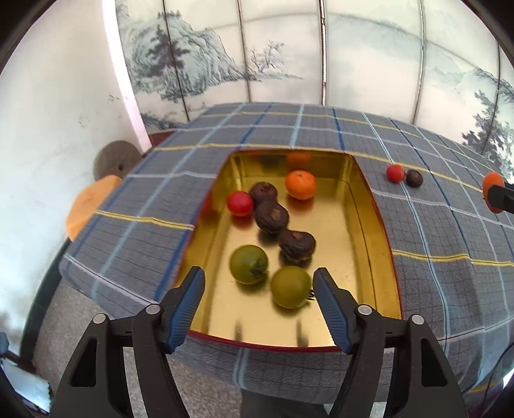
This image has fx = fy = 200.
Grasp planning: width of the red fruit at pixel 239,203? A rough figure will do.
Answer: 3 cm
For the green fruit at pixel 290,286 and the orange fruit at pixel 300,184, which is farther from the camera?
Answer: The orange fruit
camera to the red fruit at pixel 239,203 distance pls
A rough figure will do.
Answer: 23 cm
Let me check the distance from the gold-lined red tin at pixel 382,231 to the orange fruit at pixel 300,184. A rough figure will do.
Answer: 12 cm
